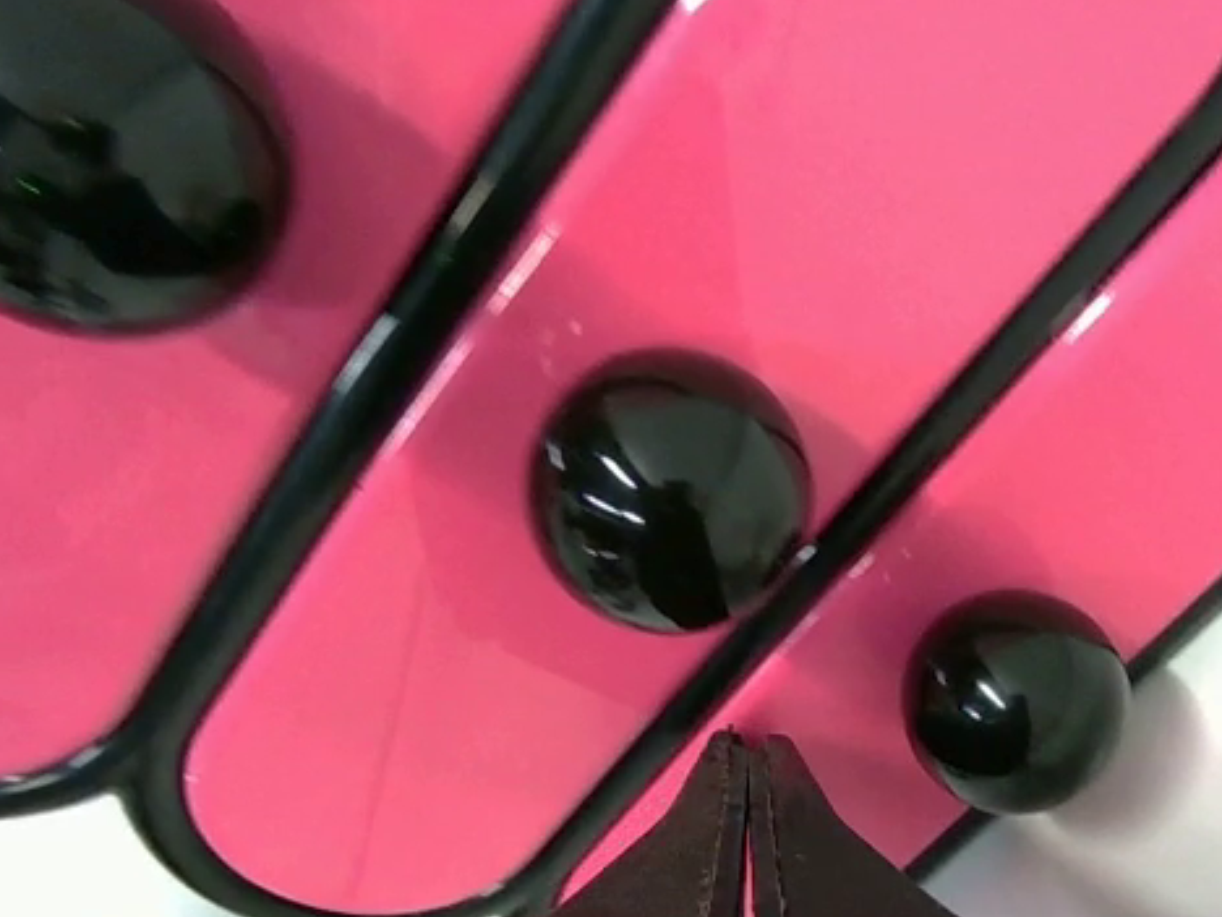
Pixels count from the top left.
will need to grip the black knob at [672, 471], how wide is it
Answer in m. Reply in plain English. roughly 0.029 meters
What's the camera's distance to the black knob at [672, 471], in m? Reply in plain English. Approximately 0.103 meters.
